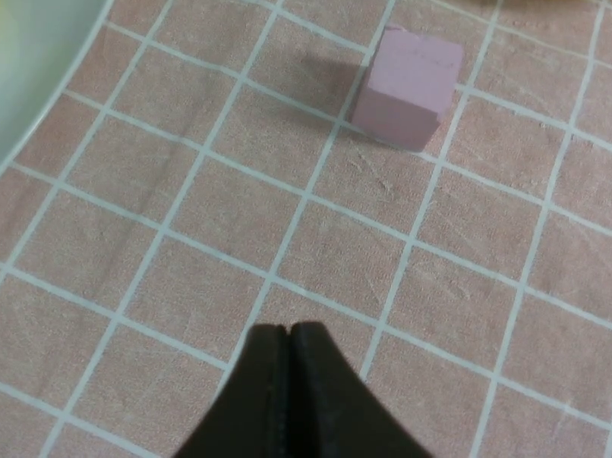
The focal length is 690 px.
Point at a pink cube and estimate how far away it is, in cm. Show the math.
Pixel: (405, 95)
Edges: (389, 142), (427, 36)
Size in pixels = √((427 - 389)² + (142 - 36)²) = 113 px
Physical size ≈ 4.7 cm
Depth = focal length × physical size / size in pixels = 690 × 4.7 / 113 = 28.7 cm
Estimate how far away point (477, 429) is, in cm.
26.3
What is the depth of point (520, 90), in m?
0.322
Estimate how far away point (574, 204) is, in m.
0.301
